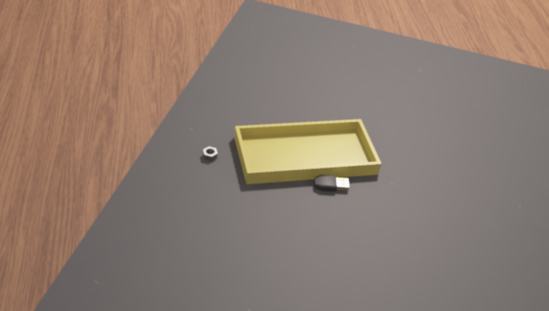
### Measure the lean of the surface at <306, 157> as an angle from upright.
90°

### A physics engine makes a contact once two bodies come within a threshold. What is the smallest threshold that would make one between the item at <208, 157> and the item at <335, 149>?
0.9in

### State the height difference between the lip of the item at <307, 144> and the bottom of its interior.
0.4in

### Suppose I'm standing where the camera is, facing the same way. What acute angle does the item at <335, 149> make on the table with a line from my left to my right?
12°

